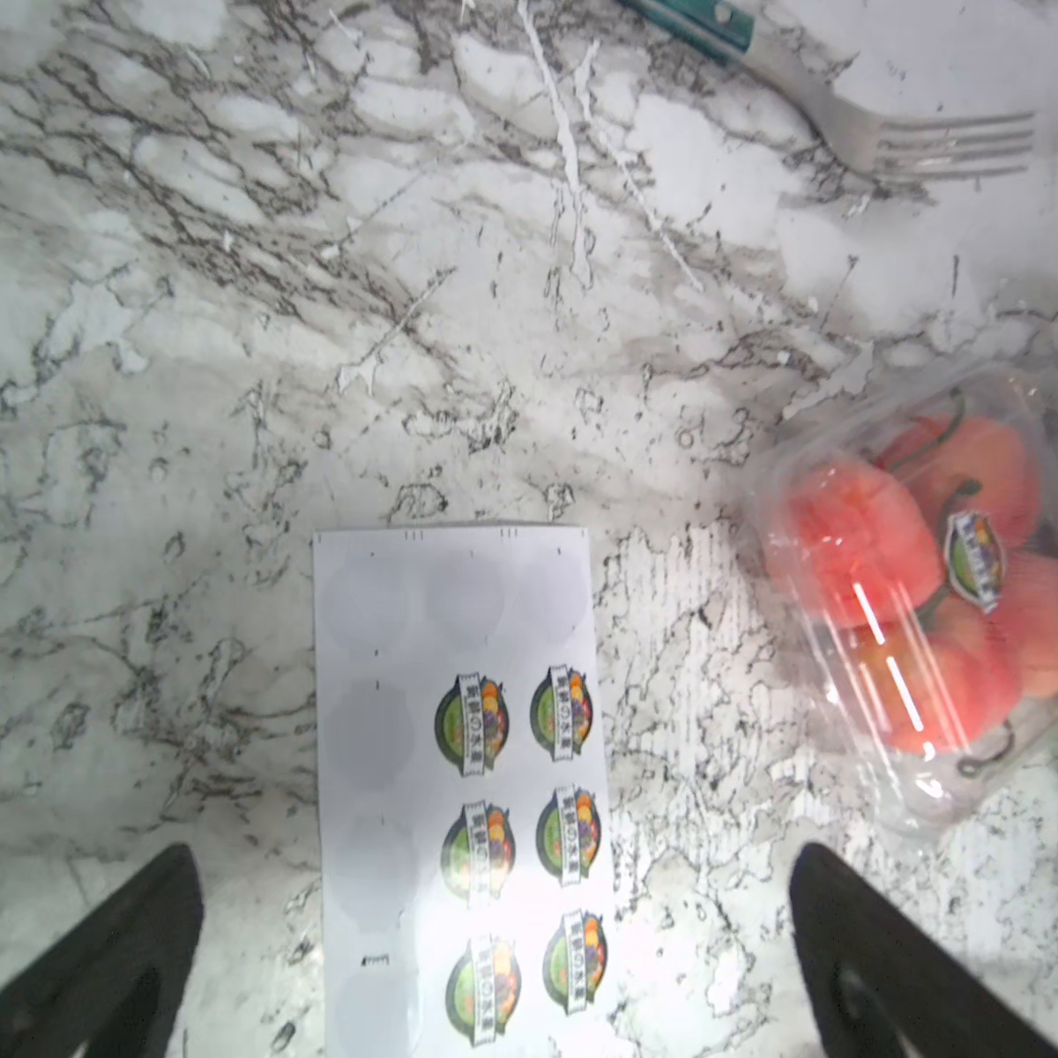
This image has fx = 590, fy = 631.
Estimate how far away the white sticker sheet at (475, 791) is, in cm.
15.1
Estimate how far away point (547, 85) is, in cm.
17.2
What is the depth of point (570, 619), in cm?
15.8
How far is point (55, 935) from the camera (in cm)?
11.9
